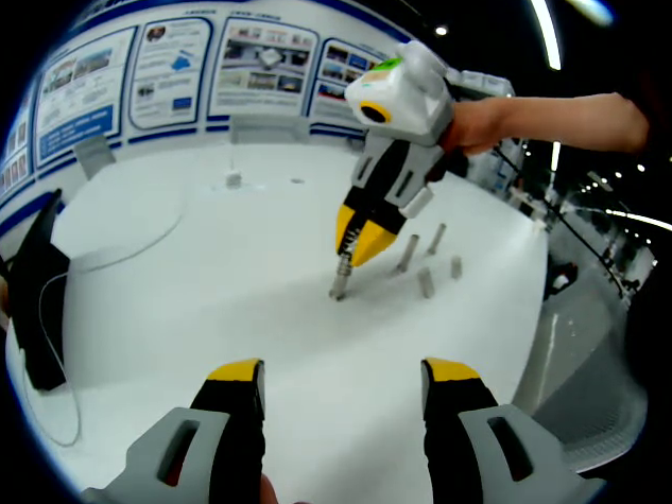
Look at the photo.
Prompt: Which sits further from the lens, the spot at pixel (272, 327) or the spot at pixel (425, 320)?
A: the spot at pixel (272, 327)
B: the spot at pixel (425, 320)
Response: B

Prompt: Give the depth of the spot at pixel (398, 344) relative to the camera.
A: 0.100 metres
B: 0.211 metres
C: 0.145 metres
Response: B

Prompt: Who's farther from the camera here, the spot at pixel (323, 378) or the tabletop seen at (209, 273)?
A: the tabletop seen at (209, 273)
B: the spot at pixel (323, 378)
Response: A

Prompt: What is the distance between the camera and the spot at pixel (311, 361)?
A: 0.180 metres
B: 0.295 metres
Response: A

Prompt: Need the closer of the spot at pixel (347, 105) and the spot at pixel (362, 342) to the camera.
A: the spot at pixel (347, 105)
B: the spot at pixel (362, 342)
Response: B

